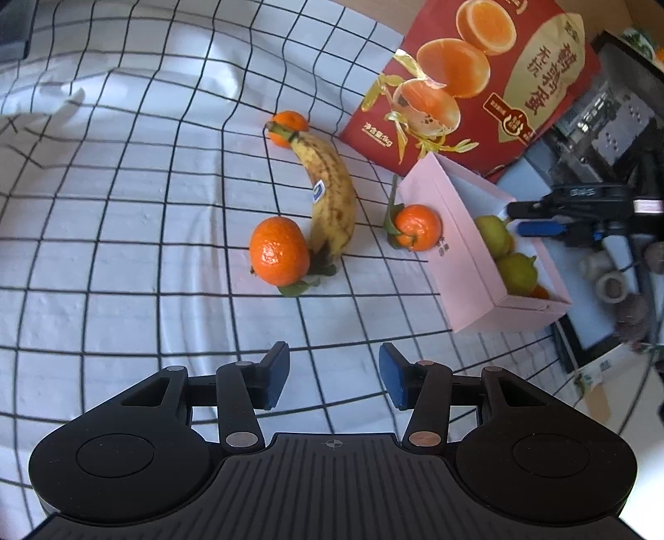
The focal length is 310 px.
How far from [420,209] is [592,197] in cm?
16.7

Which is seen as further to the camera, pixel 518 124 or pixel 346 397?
pixel 518 124

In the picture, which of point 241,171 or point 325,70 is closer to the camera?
point 241,171

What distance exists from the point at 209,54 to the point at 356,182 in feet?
0.705

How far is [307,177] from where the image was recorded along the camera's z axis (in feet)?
0.982

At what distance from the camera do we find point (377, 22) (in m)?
0.290

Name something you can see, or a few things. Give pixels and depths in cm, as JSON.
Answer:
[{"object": "spotted banana", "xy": [332, 195], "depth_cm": 24.6}, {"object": "pink box", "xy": [465, 258], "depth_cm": 26.7}, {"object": "tall red printed carton", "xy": [477, 75], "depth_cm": 27.5}, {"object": "large mandarin", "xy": [279, 251], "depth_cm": 18.3}]

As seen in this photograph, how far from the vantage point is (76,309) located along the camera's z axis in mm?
134

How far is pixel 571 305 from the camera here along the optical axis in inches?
12.10

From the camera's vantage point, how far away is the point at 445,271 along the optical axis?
0.289 m

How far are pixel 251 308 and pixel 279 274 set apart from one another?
3.0cm

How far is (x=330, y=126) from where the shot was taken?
0.362m

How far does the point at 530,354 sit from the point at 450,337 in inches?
5.97

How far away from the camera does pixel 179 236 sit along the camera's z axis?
196 millimetres

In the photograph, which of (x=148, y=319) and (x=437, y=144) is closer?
(x=148, y=319)

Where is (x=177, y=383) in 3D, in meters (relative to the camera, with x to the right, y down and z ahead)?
(-0.046, 0.032, 0.079)

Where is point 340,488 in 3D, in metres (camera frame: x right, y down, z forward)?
(0.001, 0.040, 0.048)

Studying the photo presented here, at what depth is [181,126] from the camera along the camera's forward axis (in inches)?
10.06
